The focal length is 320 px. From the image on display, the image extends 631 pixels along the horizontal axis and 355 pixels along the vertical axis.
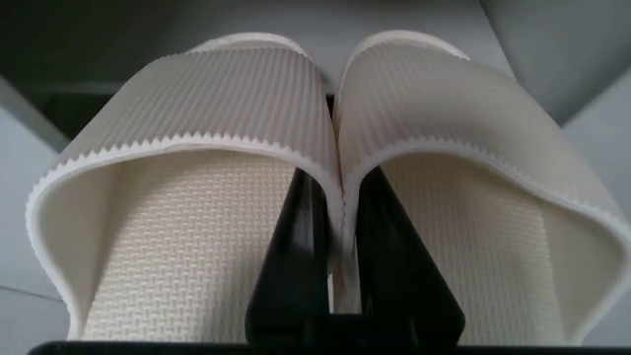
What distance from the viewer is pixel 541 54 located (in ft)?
0.65

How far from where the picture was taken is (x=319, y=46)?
0.796ft

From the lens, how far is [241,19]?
0.791 feet

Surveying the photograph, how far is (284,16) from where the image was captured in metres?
0.24

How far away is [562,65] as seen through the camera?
0.18 m

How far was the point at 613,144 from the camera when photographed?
0.16 metres

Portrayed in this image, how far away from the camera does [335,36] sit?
245mm

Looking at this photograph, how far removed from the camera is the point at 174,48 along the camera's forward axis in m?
0.24

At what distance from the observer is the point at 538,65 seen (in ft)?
0.66
